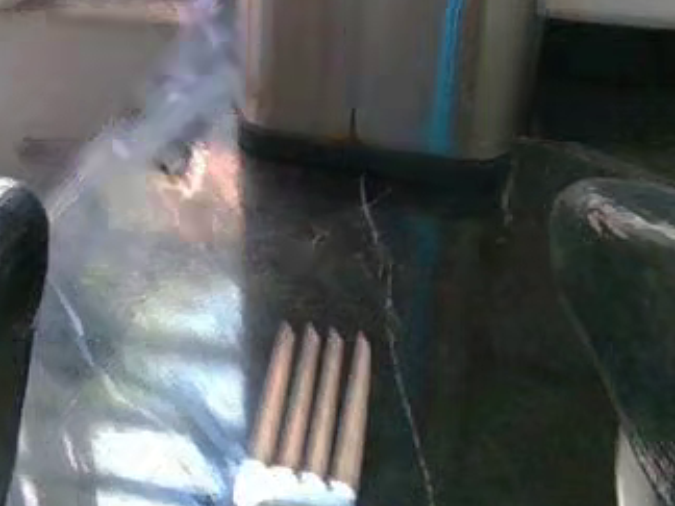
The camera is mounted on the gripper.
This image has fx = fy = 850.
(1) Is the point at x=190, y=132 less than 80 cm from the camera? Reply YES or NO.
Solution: YES
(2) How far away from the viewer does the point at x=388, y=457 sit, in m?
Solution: 0.197 m
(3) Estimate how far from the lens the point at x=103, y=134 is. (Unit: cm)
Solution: 33.6 cm
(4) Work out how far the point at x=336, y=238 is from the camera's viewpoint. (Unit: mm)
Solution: 273 mm
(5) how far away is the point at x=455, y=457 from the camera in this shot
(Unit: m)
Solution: 0.200 m
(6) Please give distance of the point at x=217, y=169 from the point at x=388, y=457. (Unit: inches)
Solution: 5.7 in
